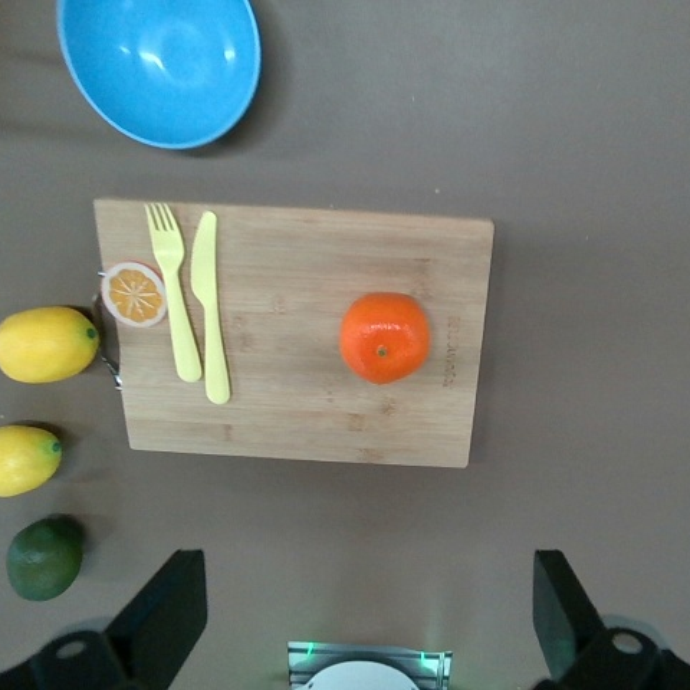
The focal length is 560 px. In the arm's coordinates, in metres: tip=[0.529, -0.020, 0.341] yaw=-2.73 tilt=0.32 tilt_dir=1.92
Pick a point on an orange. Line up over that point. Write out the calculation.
Orange: pixel (387, 327)
Where the gripper would land: (400, 267)
Offset right in the image ≈ -0.009 m
Offset up in the image ≈ -0.032 m
Image right, in the arm's axes = (cos(yaw), sin(yaw)) = (cos(-2.73), sin(-2.73)) = (-0.916, -0.400)
Image up, in the arm's axes = (-sin(yaw), cos(yaw)) = (0.400, -0.916)
Move = offset right × image right + offset up × image up = -0.009 × (-0.916, -0.400) + (-0.032) × (0.400, -0.916) = (-0.005, 0.033) m
New position = tip + move = (0.529, -0.020) + (-0.005, 0.033) = (0.524, 0.013) m
Distance to move = √((-0.005)² + 0.033²) = 0.033 m
Lined up before moving (within 0.02 m)? 0.033 ≥ 0.02, so no
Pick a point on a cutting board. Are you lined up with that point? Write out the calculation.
Cutting board: pixel (293, 265)
Where the gripper would land: (400, 267)
Offset right in the image ≈ -0.090 m
Offset up in the image ≈ 0.003 m
Image right, in the arm's axes = (cos(yaw), sin(yaw)) = (cos(-2.73), sin(-2.73)) = (-0.916, -0.400)
Image up, in the arm's axes = (-sin(yaw), cos(yaw)) = (0.400, -0.916)
Move = offset right × image right + offset up × image up = -0.090 × (-0.916, -0.400) + 0.003 × (0.400, -0.916) = (0.084, 0.033) m
New position = tip + move = (0.529, -0.020) + (0.084, 0.033) = (0.613, 0.013) m
Distance to move = √(0.084² + 0.033²) = 0.090 m
Lined up (within 0.02 m)? 0.090 ≥ 0.02, so no
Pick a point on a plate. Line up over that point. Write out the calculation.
Plate: pixel (166, 68)
Where the gripper would land: (400, 267)
Offset right in the image ≈ -0.175 m
Offset up in the image ≈ 0.157 m
Image right, in the arm's axes = (cos(yaw), sin(yaw)) = (cos(-2.73), sin(-2.73)) = (-0.916, -0.400)
Image up, in the arm's axes = (-sin(yaw), cos(yaw)) = (0.400, -0.916)
Move = offset right × image right + offset up × image up = -0.175 × (-0.916, -0.400) + 0.157 × (0.400, -0.916) = (0.223, -0.074) m
New position = tip + move = (0.529, -0.020) + (0.223, -0.074) = (0.752, -0.094) m
Distance to move = √(0.223² + (-0.074)²) = 0.235 m
Lined up before moving (within 0.02 m)? 0.235 ≥ 0.02, so no
